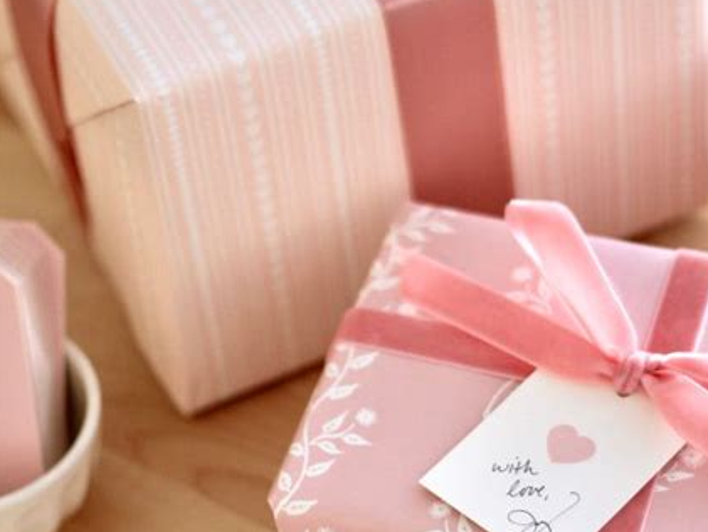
- Given the surface at (126,396) and the white gift tag at pixel (555,463), return the one farther from the camera.
= surface at (126,396)
- Given the surface at (668,202) and the surface at (343,470), return the one farther from the camera.
= surface at (668,202)
- Depth of the surface at (404,315) from the viewer? Give it in centimetres.
= 75.9
- I'd like to know the distance between the white gift tag at pixel (555,463) and the surface at (668,202). Give it in centimetres.
= 15.4
